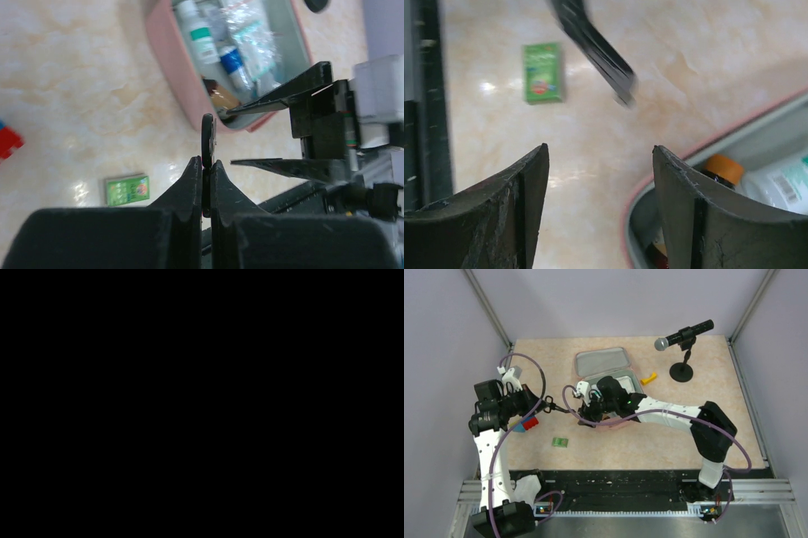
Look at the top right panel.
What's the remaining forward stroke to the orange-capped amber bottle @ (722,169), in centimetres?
Around 2.9 cm to go.

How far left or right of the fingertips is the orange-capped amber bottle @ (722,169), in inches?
Best guess: 3.7 in to the right.

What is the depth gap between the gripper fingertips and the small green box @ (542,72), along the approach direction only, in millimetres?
Something like 129 mm.

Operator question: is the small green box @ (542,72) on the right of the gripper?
Nope

